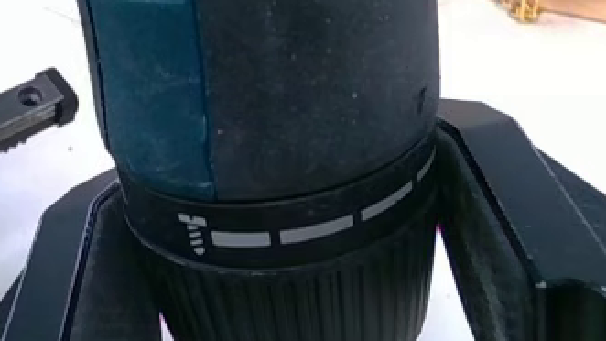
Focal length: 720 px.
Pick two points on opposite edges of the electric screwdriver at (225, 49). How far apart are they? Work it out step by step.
True size ≈ 3.5 cm
Opposite edges: (90, 57), (436, 37)
Size in the image = sqrt((436 - 90)^2 + (57 - 37)^2) = 347 px
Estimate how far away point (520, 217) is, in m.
0.065
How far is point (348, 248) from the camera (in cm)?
7.4
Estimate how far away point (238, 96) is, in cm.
6.5
